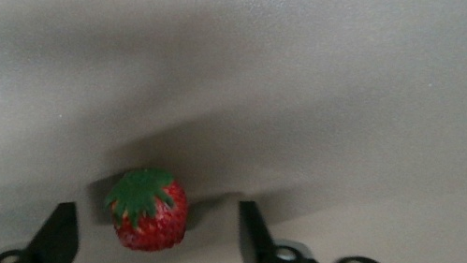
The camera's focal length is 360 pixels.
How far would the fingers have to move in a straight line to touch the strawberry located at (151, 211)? around 23 mm
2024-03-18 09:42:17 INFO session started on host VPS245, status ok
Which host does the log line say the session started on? The session started on host VPS245.
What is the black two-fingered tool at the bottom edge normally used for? It is normally used for gripping and picking up objects.
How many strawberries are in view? Just one
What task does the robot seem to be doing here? Reaching to pick up a strawberry
